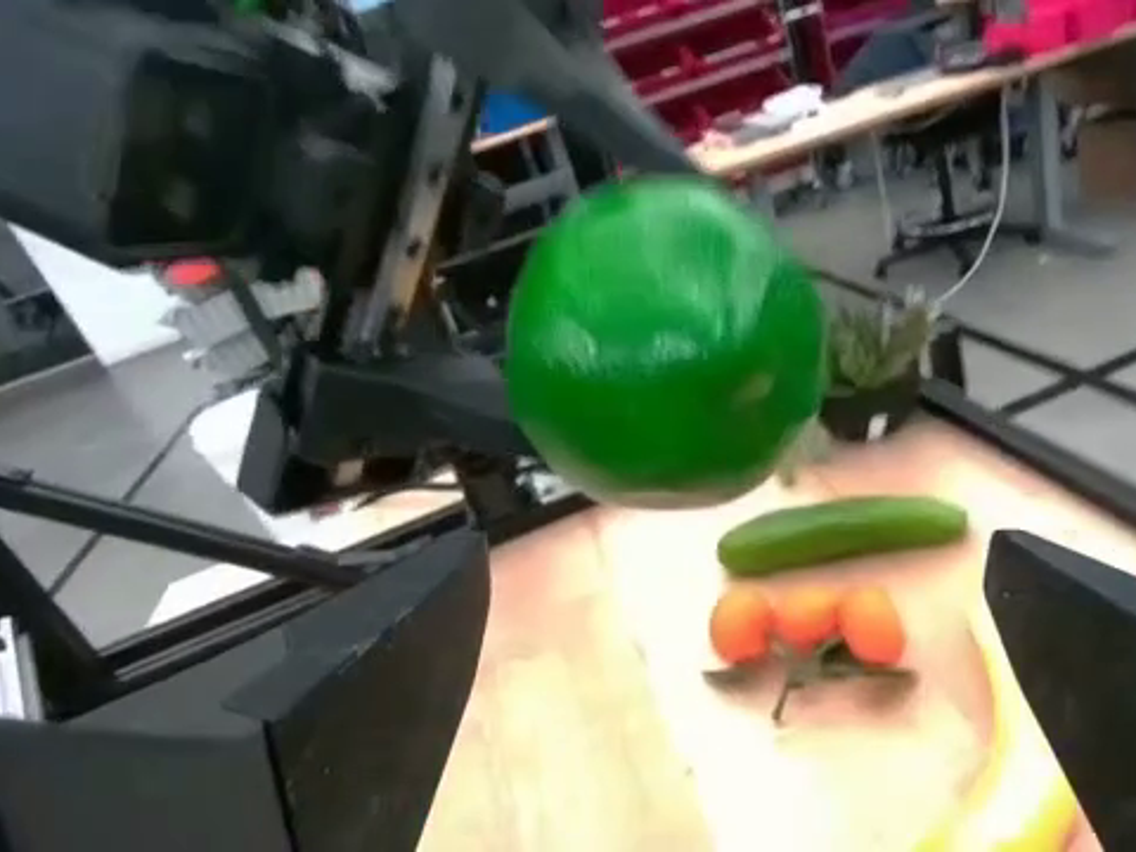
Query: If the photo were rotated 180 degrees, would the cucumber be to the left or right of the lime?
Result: left
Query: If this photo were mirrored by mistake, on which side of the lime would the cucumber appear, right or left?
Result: left
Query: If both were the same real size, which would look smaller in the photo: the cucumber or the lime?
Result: the cucumber
